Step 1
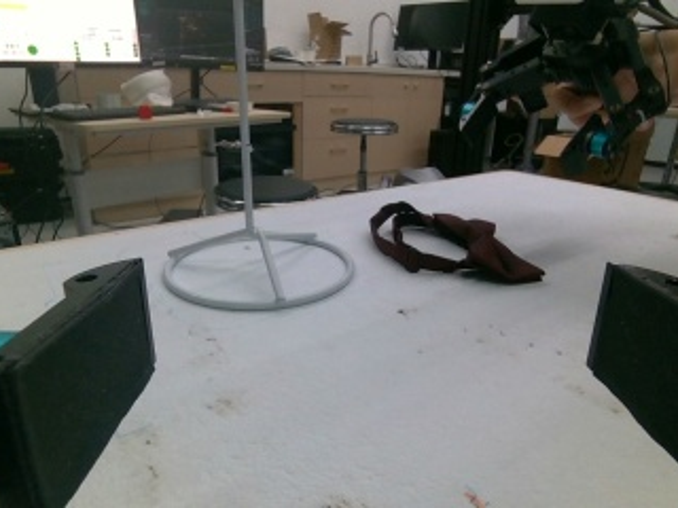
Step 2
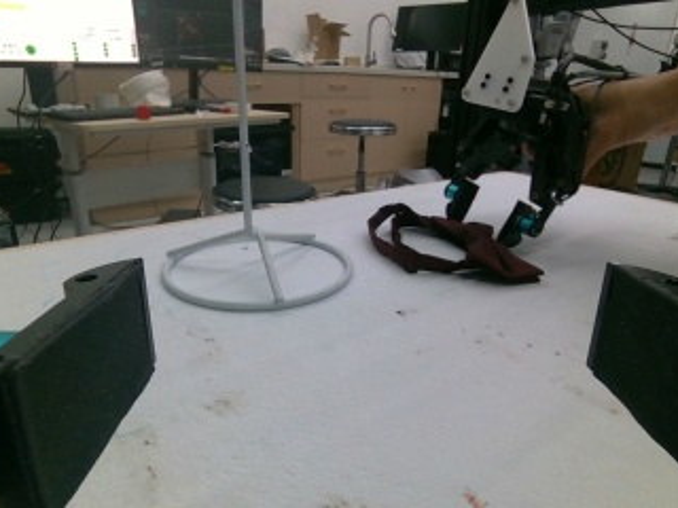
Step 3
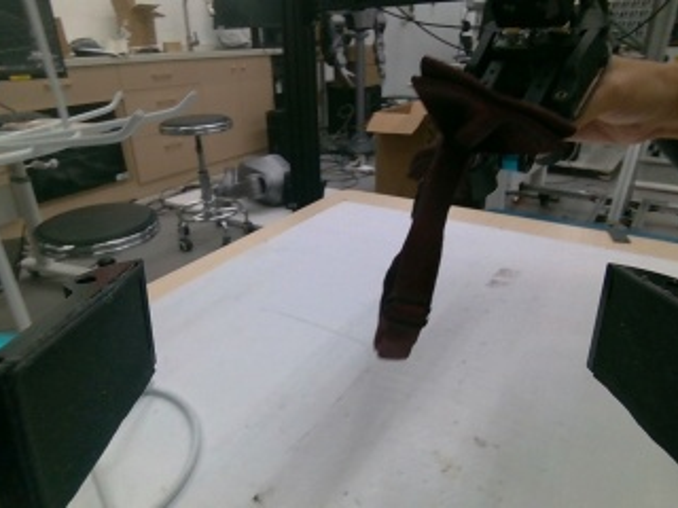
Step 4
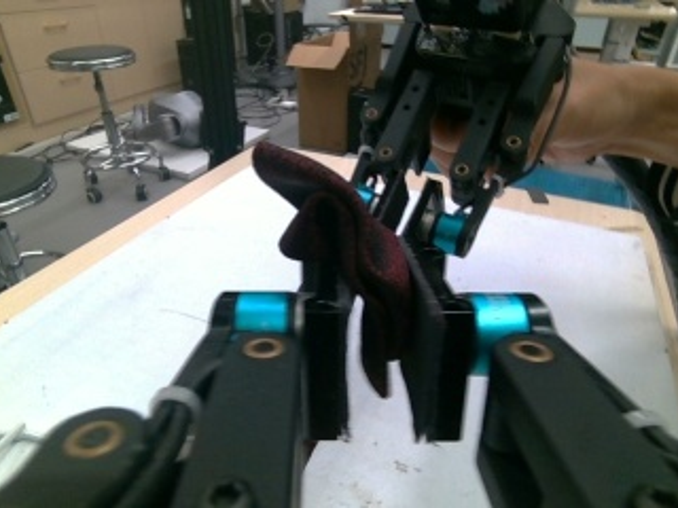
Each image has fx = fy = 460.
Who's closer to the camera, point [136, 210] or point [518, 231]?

Point [518, 231].

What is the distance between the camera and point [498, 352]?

7 cm.

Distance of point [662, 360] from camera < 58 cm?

Yes.

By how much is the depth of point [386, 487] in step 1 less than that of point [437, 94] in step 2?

351 cm.

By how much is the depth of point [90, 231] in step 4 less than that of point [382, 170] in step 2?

176 cm.

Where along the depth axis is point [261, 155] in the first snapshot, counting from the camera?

298 cm.

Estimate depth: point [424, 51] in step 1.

377 cm.

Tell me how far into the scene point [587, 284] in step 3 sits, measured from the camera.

49 cm.

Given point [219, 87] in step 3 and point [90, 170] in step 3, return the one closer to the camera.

Point [90, 170] in step 3.

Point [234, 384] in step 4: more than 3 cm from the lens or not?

Yes.

